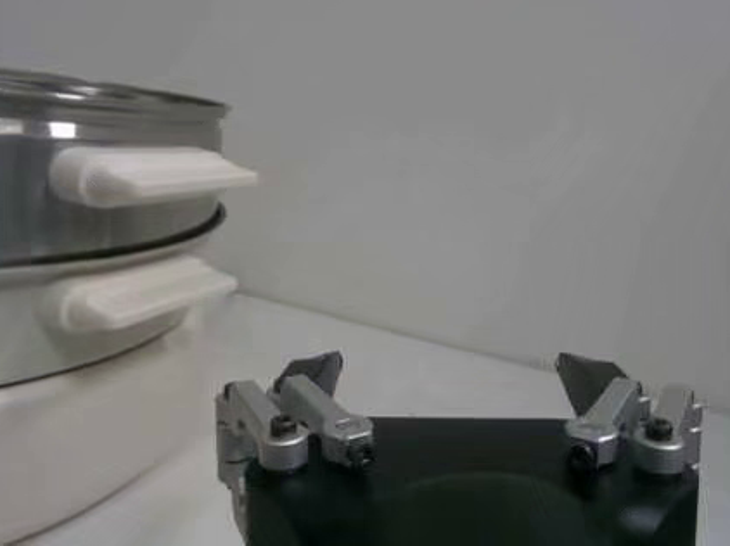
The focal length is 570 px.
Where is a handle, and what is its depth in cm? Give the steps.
Pixel: (101, 175)
Edges: (51, 177), (256, 177)
Size in the image = 256 - 51 = 205 px
Physical size ≈ 9.2 cm
Distance = focal length * physical size / size in the image = 570 * 9.2 / 205 = 25.6 cm
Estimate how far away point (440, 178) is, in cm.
57.2
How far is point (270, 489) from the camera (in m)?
0.133
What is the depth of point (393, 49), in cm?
56.9
